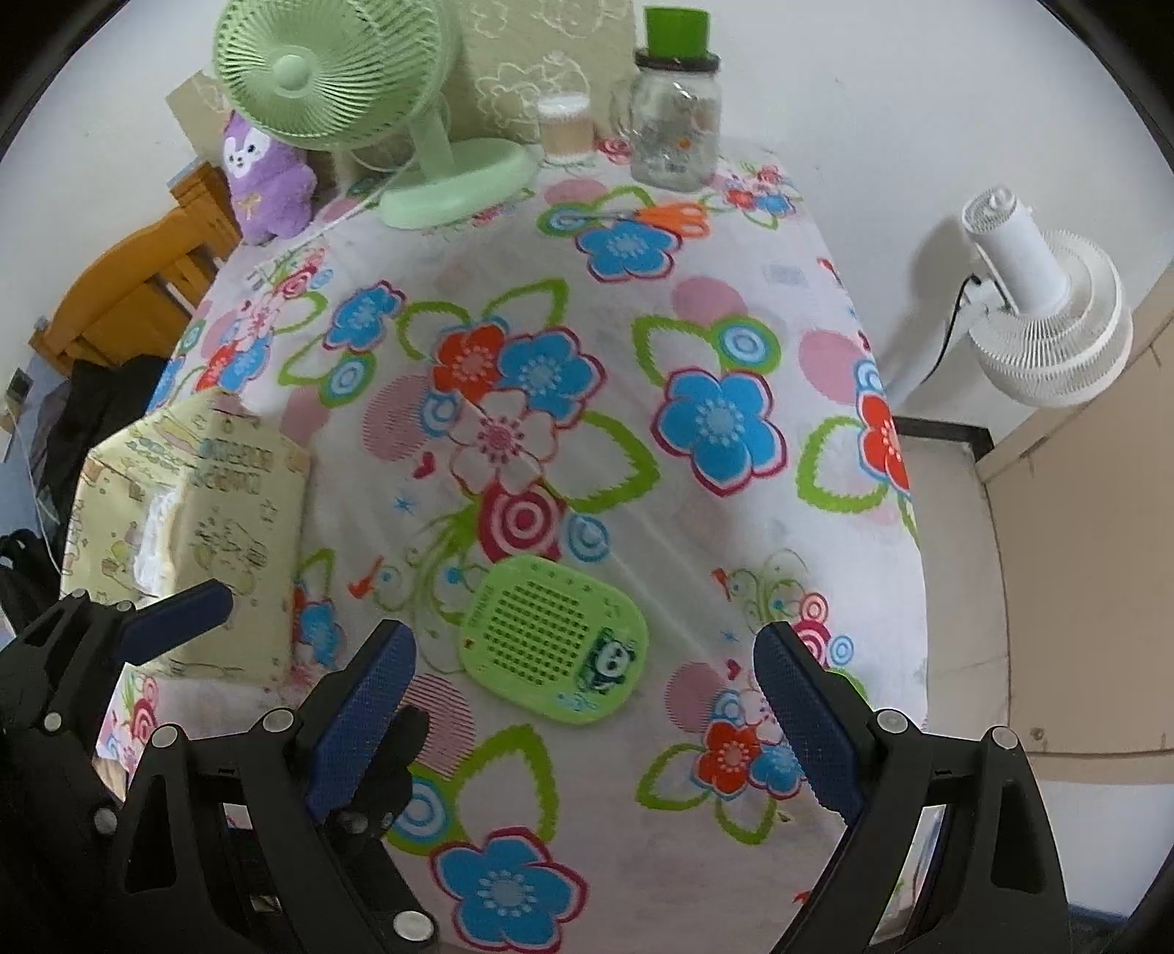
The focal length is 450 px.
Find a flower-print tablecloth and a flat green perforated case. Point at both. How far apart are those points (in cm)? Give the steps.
Flower-print tablecloth: at (734, 309), depth ~ 28.5 cm
Flat green perforated case: at (555, 639), depth ~ 21.2 cm
Offset across the image ~ 23.5 cm
Depth offset = 28.5 - 21.2 = 7.3 cm
Straight-line distance = sqrt(offset across the image**2 + depth offset**2) = sqrt(23.5**2 + 7.3**2) = 24.6 cm
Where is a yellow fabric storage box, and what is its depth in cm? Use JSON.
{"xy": [221, 529], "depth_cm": 17.3}
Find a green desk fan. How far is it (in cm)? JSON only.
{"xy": [436, 157], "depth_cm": 33.5}
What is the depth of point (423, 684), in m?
0.215
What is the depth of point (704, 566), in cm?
22.6
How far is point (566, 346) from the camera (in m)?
0.283
